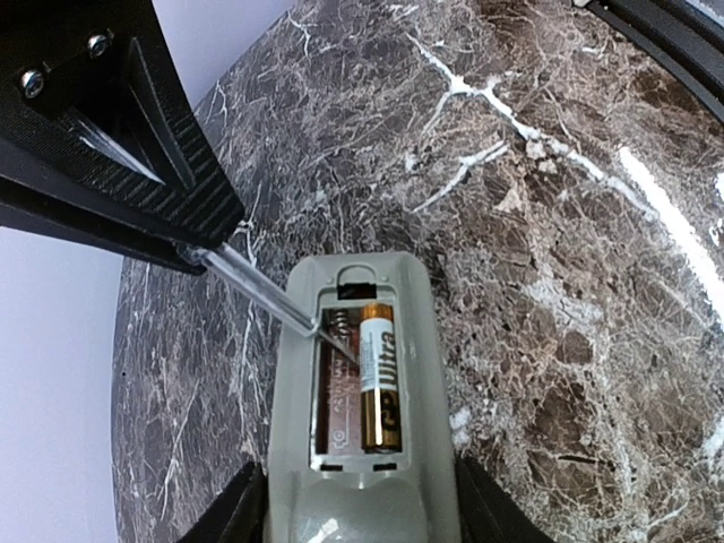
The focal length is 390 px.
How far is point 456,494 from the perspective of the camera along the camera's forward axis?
8.1 cm

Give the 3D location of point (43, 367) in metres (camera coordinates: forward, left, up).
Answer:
(0.442, 0.464, -0.141)

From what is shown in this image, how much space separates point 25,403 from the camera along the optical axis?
394 millimetres

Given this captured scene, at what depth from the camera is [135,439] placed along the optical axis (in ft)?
1.292

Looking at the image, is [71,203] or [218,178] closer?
[71,203]

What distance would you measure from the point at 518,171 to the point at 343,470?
178 millimetres

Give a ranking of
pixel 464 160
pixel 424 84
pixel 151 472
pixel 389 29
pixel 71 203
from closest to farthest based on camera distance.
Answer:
pixel 71 203 < pixel 464 160 < pixel 424 84 < pixel 389 29 < pixel 151 472

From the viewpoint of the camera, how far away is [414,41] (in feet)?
0.940

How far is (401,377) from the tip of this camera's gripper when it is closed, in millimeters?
29

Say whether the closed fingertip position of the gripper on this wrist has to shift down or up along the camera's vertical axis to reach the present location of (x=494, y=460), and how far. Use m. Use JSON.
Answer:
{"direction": "down", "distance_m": 0.033}

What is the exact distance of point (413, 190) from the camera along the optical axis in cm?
23.9

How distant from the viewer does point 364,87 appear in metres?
0.308

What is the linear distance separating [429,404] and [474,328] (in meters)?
0.100

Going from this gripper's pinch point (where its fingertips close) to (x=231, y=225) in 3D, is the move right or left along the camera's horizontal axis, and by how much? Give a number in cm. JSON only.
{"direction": "left", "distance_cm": 3.3}

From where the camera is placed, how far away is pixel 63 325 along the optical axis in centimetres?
49.9

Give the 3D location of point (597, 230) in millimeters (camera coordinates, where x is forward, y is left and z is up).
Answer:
(159, -117, 20)

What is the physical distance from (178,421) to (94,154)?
0.337 metres

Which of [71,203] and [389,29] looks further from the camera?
[389,29]

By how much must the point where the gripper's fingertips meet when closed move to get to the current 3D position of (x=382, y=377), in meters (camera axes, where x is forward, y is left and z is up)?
(0.006, -0.005, 0.027)

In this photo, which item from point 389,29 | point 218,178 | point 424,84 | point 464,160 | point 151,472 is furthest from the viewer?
point 151,472

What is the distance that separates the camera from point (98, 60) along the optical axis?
3.01 inches

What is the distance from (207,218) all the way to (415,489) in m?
0.081

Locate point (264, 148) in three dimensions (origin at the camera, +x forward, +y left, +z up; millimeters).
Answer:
(384, 92, 130)

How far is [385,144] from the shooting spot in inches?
10.59

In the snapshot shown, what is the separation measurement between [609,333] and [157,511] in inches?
16.97

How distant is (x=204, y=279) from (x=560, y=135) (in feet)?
1.117

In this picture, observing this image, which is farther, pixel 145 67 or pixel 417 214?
pixel 417 214
